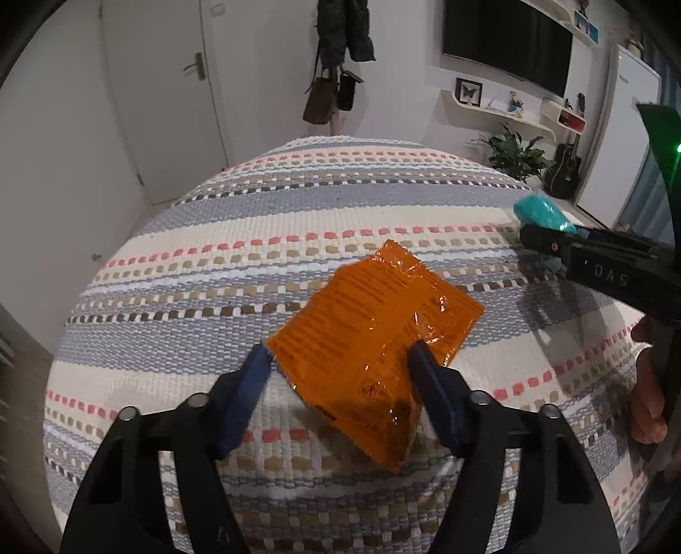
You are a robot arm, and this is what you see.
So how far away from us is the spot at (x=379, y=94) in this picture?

49.7 inches

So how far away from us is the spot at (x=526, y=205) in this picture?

6.2 inches

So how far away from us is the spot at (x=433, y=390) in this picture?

3.4 inches

